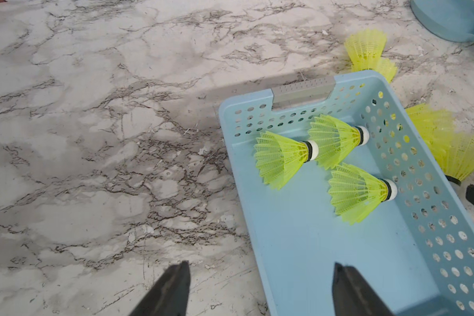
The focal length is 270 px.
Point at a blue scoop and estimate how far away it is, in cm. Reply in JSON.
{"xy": [452, 15], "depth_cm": 53.0}
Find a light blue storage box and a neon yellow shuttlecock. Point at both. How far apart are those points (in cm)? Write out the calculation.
Light blue storage box: pixel (418, 251), depth ≈ 31.8 cm
Neon yellow shuttlecock: pixel (359, 192), depth ≈ 31.6 cm
Offset in the image plane ≈ 9.7 cm
Depth offset = 31.8 - 31.6 = 0.2 cm
Total distance = √(offset in the image plane² + depth offset²) = √(9.7² + 0.2²) = 9.7 cm
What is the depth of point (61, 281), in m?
0.264
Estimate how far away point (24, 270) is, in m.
0.264
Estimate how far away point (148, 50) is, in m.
0.407
